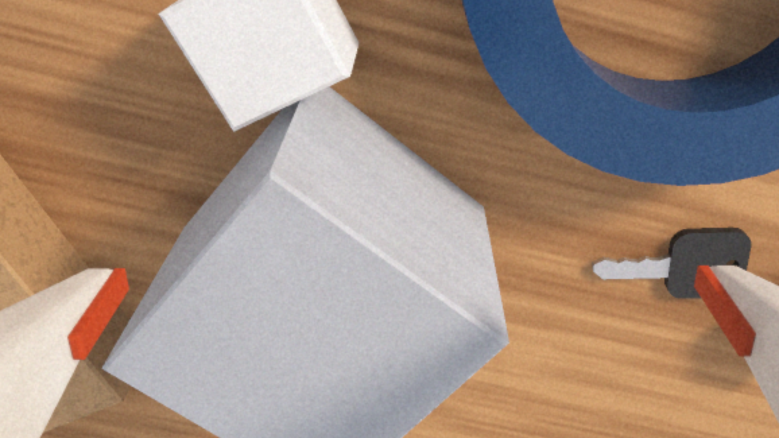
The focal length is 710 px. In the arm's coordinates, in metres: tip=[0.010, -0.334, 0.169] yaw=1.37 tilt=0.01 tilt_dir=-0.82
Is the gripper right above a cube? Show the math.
Cube: at (318, 297)
Where the gripper would land: (412, 107)
Error right in the image ≈ -0.019 m
Error up in the image ≈ -0.017 m
Image right, in the arm's axes = (cos(yaw), sin(yaw)) = (cos(1.37), sin(1.37)) = (0.199, 0.980)
Image up, in the arm's axes = (-sin(yaw), cos(yaw)) = (-0.980, 0.199)
Move = error right · image right + error up · image up = -0.019 · (0.199, 0.980) + (-0.017) · (-0.980, 0.199) = (0.013, -0.022) m
Target = tip + move = (0.010, -0.334) + (0.013, -0.022) = (0.023, -0.356) m
Distance to move = √(0.013² + (-0.022)²) = 0.026 m
Lined up (within 0.02 m)? 0.026 ≥ 0.02, so no
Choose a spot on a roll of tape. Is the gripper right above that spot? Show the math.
Roll of tape: at (626, 111)
Where the gripper would land: (412, 107)
Error right in the image ≈ 0.049 m
Error up in the image ≈ 0.008 m
Image right, in the arm's axes = (cos(yaw), sin(yaw)) = (cos(1.37), sin(1.37)) = (0.199, 0.980)
Image up, in the arm's axes = (-sin(yaw), cos(yaw)) = (-0.980, 0.199)
Move = error right · image right + error up · image up = 0.049 · (0.199, 0.980) + 0.008 · (-0.980, 0.199) = (0.002, 0.050) m
Target = tip + move = (0.010, -0.334) + (0.002, 0.050) = (0.012, -0.284) m
Distance to move = √(0.002² + 0.050²) = 0.050 m
Lined up (within 0.02 m)? 0.050 ≥ 0.02, so no
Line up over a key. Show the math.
Key: at (682, 259)
Where the gripper would land: (412, 107)
Error right in the image ≈ 0.078 m
Error up in the image ≈ -0.046 m
Image right, in the arm's axes = (cos(yaw), sin(yaw)) = (cos(1.37), sin(1.37)) = (0.199, 0.980)
Image up, in the arm's axes = (-sin(yaw), cos(yaw)) = (-0.980, 0.199)
Move = error right · image right + error up · image up = 0.078 · (0.199, 0.980) + (-0.046) · (-0.980, 0.199) = (0.061, 0.067) m
Target = tip + move = (0.010, -0.334) + (0.061, 0.067) = (0.071, -0.267) m
Distance to move = √(0.061² + 0.067²) = 0.091 m
Lined up before moving (within 0.02 m)? 0.091 ≥ 0.02, so no
